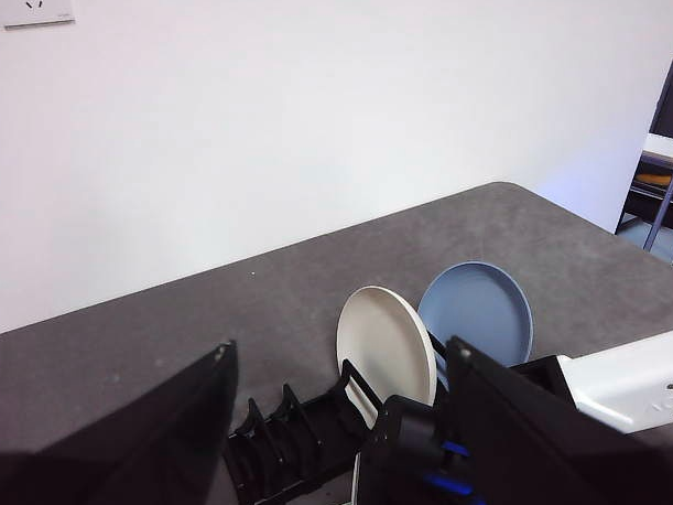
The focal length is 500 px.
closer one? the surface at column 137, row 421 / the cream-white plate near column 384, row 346 The closer one is the surface at column 137, row 421.
